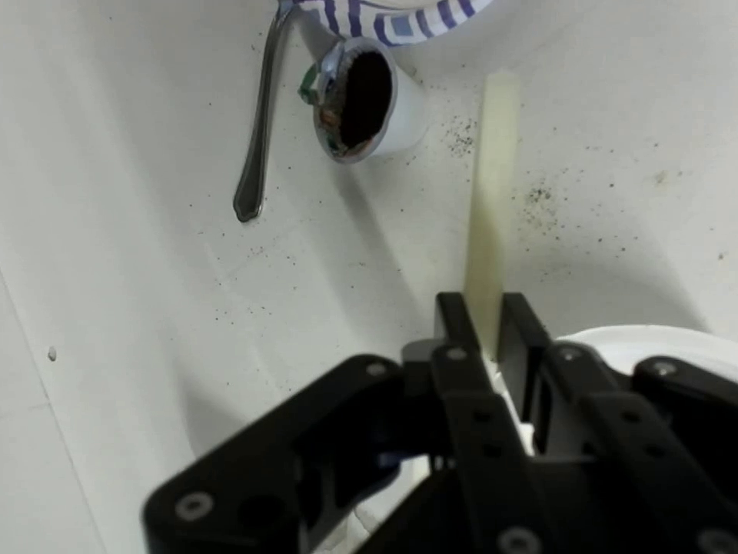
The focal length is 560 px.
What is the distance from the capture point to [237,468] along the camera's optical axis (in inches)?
3.59

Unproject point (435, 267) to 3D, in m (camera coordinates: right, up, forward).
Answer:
(0.035, 0.005, 0.293)

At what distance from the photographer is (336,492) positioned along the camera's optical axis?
0.109 metres

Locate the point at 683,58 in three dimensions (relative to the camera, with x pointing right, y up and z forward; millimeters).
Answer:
(126, 88, 226)

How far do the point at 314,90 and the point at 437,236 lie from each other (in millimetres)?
97

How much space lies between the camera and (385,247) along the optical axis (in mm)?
307

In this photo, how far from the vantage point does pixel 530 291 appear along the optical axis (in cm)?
26.8

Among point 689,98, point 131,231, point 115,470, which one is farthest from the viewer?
point 115,470

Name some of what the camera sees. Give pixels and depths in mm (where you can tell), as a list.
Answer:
- metal spoon handle (257, 162): 346 mm
- blue-patterned dish (410, 24): 245 mm
- flat pale-yellow stick (494, 162)

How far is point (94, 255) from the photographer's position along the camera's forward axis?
445 millimetres

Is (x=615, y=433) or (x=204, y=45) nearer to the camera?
(x=615, y=433)

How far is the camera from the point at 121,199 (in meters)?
0.421

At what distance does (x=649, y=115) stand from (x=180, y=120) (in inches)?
11.24

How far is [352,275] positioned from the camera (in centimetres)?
32.0

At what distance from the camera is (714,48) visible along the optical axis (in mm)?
220

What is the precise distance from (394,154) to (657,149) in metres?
0.125

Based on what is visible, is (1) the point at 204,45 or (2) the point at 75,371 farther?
(2) the point at 75,371

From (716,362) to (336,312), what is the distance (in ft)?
0.645
